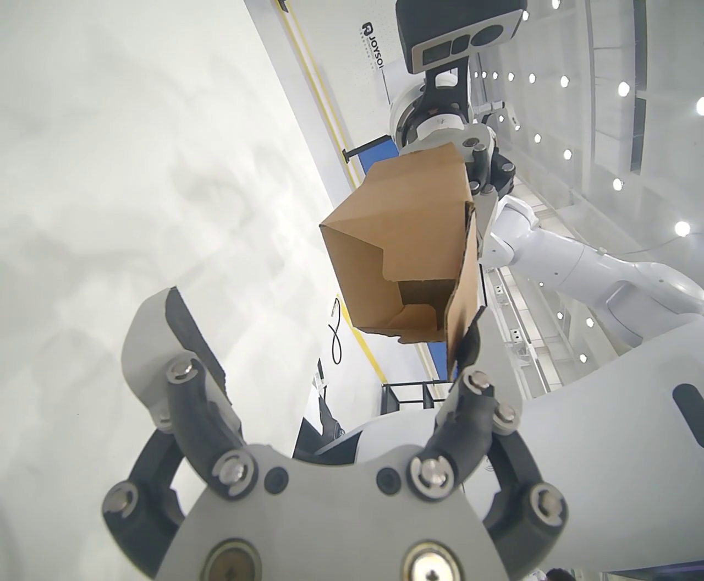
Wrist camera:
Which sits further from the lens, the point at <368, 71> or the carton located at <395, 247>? point at <368, 71>
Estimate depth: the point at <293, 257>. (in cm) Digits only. 45
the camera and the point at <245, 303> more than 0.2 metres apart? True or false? true
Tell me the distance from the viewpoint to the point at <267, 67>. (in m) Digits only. 0.47
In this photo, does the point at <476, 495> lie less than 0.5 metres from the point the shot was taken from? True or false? true
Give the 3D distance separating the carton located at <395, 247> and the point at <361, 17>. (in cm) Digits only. 311
